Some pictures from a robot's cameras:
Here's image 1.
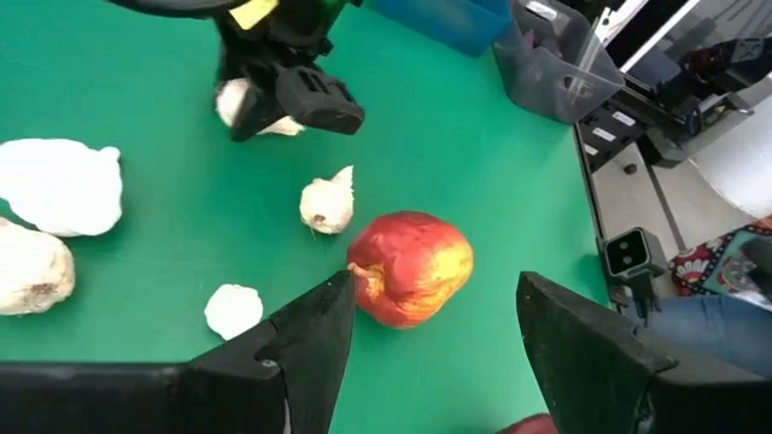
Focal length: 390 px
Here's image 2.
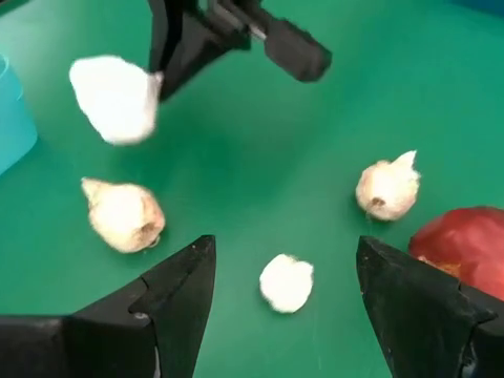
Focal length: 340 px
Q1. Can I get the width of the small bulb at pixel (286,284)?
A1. That'd be about 0.031 m.

